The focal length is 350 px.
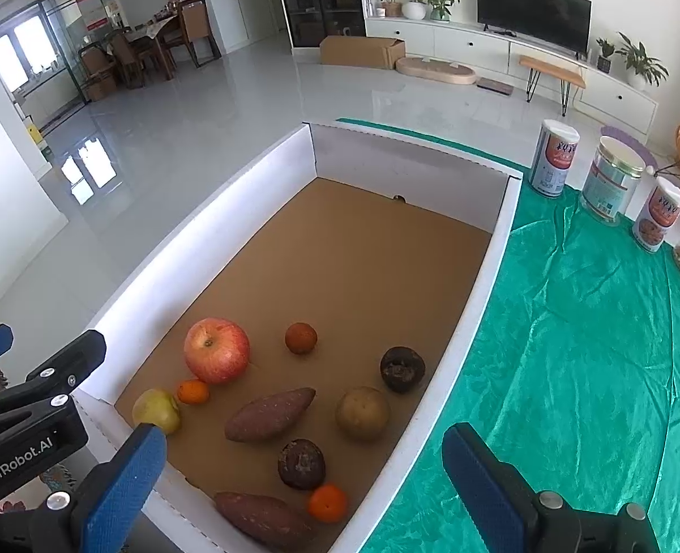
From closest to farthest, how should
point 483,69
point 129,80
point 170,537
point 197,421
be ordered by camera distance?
point 170,537 → point 197,421 → point 483,69 → point 129,80

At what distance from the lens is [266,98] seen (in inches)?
85.79

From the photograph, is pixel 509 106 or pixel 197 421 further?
pixel 509 106

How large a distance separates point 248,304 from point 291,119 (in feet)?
5.92

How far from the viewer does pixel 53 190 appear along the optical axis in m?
1.87

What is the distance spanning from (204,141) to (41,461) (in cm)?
210.6

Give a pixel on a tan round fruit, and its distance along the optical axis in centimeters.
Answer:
(362, 413), 25.2 centimeters

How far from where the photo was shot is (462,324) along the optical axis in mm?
237

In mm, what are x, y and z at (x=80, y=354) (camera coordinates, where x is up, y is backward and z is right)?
(-30, -116, -110)

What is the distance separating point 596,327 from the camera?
1.104 feet

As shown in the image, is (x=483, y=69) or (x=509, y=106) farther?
(x=483, y=69)

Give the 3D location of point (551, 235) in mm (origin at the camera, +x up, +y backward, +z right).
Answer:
(68, -431, 302)

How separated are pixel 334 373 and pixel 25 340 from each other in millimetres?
1511

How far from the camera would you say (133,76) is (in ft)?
10.67

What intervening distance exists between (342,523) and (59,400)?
0.767ft

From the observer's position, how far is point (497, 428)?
27.9cm

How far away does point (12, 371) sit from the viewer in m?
0.92

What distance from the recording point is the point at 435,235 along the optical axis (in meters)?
0.42
